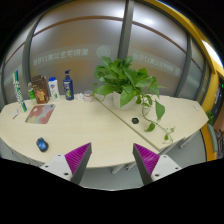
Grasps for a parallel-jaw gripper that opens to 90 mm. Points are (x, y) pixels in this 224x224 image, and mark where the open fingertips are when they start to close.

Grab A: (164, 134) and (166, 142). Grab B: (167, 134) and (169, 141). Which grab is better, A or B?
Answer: A

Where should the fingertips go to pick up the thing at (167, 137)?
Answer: [[163, 134], [166, 142]]

